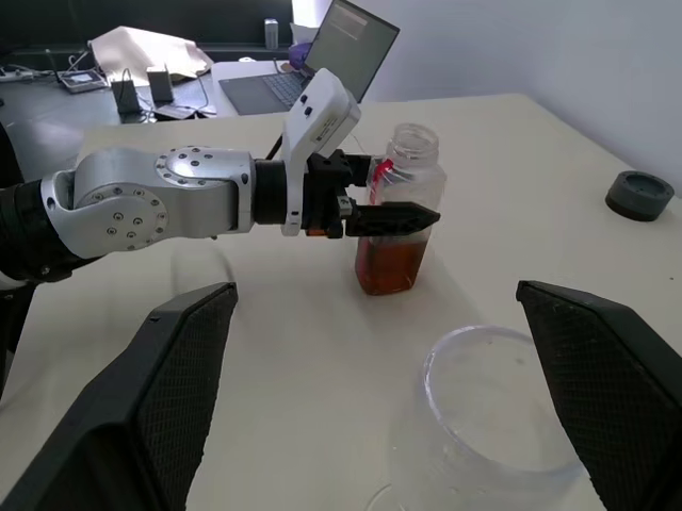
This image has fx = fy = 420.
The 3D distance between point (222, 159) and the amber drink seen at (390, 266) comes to 169 millimetres.
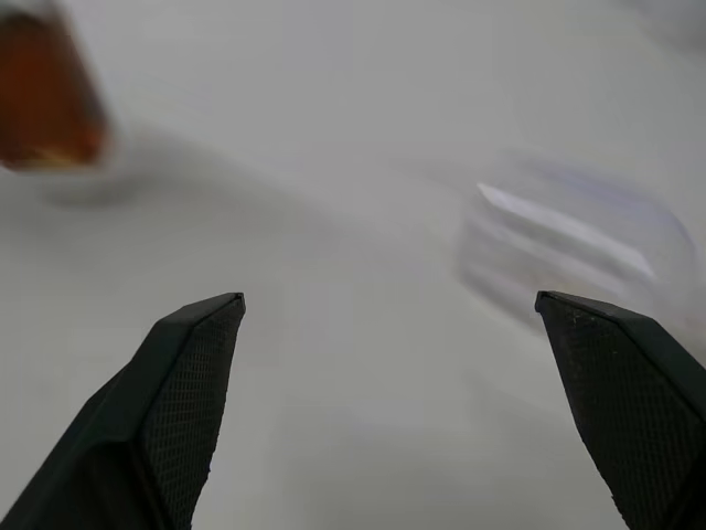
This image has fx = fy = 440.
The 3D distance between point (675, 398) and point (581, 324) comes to 26 millimetres.
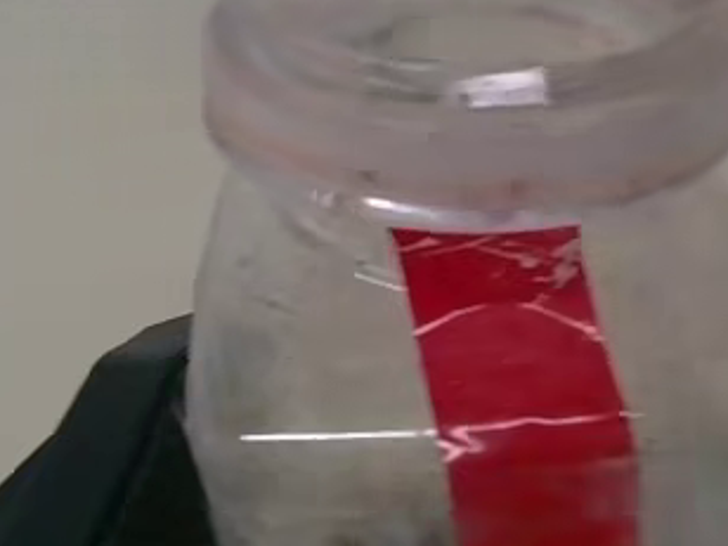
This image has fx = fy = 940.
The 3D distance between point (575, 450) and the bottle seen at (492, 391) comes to 8 millimetres.
